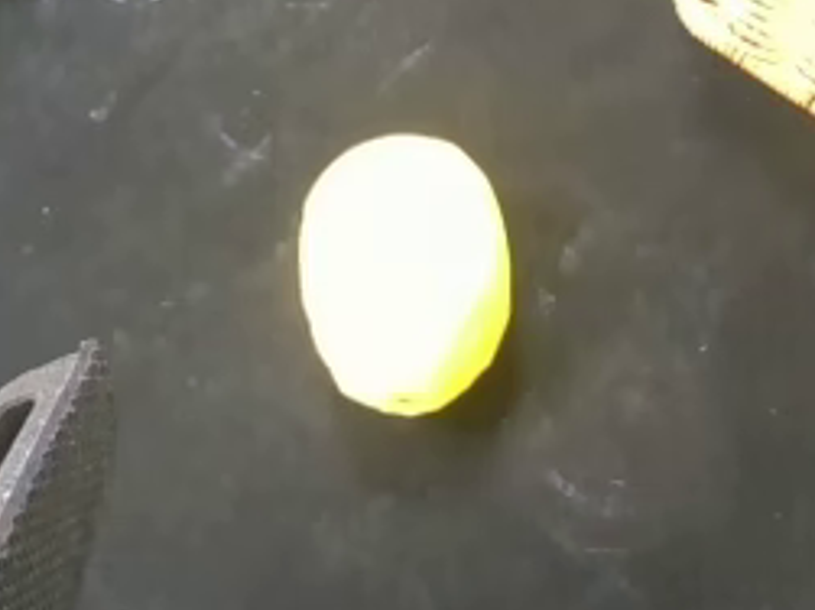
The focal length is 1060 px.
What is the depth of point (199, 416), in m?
0.340
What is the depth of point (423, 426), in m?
0.326
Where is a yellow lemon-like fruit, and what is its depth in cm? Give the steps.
Position in the image: (407, 254)
Opposite edges: (404, 137), (404, 413)
Size in the image = 413 − 137 = 276 px
True size ≈ 8.2 cm
Depth = focal length × true size / size in the image = 1060 × 8.2 / 276 = 31.5 cm
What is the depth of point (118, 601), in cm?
32.6
